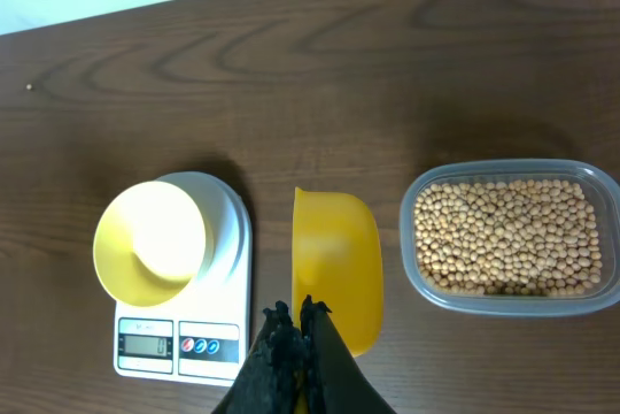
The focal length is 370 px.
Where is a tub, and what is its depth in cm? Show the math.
Position in the image: (614, 219)
Endpoints: (519, 159), (519, 316)
Size in pixels = 316 − 159 = 157 px
True size ≈ 12.3 cm
Depth = focal length × true size / size in pixels = 370 × 12.3 / 157 = 29.0 cm
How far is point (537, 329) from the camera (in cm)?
33.1
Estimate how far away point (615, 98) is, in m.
0.357
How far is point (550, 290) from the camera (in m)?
0.290
